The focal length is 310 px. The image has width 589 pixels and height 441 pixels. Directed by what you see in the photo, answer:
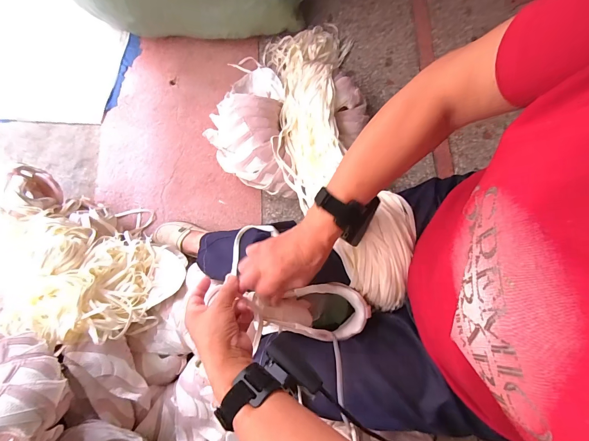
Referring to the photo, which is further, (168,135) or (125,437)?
(168,135)

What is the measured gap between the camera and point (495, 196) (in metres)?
0.21

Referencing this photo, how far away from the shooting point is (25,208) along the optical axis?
2.257ft

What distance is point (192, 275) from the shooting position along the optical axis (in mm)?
706

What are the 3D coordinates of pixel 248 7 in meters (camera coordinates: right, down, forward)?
(-0.136, -0.624, 0.895)

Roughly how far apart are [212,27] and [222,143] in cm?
41.8

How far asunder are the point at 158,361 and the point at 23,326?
0.27m

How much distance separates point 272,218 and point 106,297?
0.45 m

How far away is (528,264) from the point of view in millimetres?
175

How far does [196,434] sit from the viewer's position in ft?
2.12

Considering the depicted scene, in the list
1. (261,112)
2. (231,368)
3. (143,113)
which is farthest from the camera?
(143,113)

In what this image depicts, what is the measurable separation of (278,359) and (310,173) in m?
0.49

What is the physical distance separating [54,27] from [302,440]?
1.60m

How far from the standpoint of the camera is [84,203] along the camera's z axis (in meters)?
0.79

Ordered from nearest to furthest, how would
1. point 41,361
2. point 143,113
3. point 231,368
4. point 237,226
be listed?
1. point 231,368
2. point 41,361
3. point 237,226
4. point 143,113

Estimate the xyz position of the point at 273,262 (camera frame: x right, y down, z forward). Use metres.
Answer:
(-0.025, 0.049, 0.352)

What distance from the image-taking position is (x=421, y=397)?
14.91 inches

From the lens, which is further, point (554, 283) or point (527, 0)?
point (527, 0)

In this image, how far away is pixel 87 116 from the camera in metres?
1.28

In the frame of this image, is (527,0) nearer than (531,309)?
No

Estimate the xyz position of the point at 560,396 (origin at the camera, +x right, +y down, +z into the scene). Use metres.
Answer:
(0.131, 0.087, 0.151)

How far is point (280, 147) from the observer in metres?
0.80

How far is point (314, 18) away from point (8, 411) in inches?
49.11
